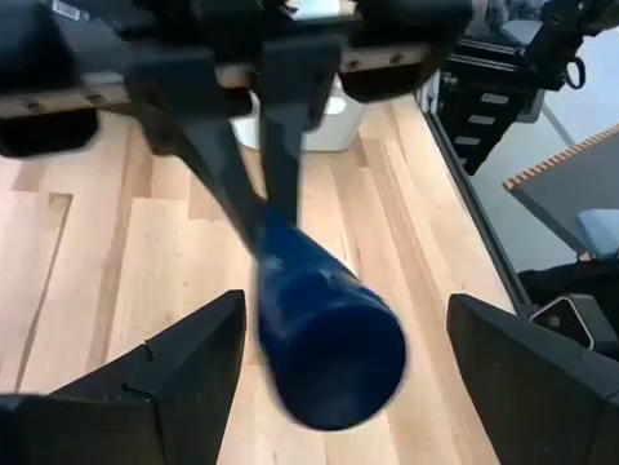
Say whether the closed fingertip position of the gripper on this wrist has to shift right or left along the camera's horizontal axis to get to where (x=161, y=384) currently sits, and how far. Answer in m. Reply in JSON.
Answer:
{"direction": "left", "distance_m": 0.032}

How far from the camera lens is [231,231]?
0.338 m

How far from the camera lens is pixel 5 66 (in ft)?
0.394

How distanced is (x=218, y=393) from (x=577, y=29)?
0.696 metres

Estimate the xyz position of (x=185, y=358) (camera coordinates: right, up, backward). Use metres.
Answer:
(-0.021, -0.021, -0.069)

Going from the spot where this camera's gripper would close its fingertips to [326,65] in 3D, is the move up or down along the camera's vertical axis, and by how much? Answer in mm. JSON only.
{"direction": "up", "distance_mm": 78}

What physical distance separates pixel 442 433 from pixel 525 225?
1713 mm

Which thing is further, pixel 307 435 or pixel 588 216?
pixel 588 216

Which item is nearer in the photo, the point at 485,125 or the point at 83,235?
the point at 83,235

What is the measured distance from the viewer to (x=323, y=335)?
81 mm

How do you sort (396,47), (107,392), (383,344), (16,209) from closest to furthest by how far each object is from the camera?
(107,392) → (383,344) → (396,47) → (16,209)

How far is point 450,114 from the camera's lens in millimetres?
655

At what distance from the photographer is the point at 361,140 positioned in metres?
0.457

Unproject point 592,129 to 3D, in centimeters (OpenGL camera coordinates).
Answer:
(166.9, 60.4, -244.0)

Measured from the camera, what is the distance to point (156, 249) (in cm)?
31.1

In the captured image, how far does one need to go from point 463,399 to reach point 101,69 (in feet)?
0.959

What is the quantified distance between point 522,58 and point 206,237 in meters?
0.593

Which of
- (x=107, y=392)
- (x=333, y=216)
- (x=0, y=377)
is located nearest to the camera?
(x=107, y=392)

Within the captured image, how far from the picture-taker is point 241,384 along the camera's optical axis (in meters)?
0.265

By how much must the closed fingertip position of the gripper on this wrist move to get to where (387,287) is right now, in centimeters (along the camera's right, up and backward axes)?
(5.3, -2.5, -23.0)

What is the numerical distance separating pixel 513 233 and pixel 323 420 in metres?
1.835

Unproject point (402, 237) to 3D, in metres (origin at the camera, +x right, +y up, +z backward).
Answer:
(0.085, -0.004, -0.380)

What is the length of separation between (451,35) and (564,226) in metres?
1.918

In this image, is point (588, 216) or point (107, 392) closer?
point (107, 392)

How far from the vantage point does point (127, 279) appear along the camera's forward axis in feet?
0.954

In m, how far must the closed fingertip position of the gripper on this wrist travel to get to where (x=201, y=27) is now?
0.105

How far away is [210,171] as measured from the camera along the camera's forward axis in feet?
0.445
